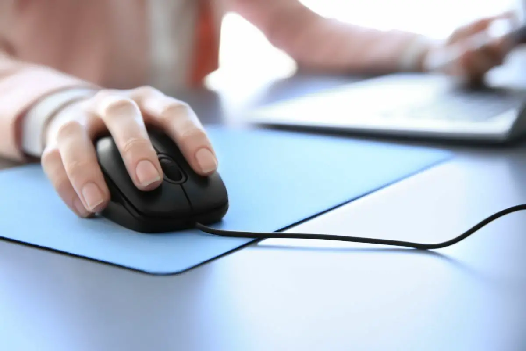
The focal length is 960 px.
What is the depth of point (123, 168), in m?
0.488
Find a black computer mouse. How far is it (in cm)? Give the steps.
Pixel: (165, 198)
Endpoints: (102, 173), (226, 209)
Size in pixels = sqrt((226 - 102)^2 + (209 - 173)^2) = 129 px
True size: about 6.5 cm
Depth = focal length * true size / size in pixels = 960 * 6.5 / 129 = 48.4 cm
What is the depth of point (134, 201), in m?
0.475
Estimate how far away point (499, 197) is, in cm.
51.7
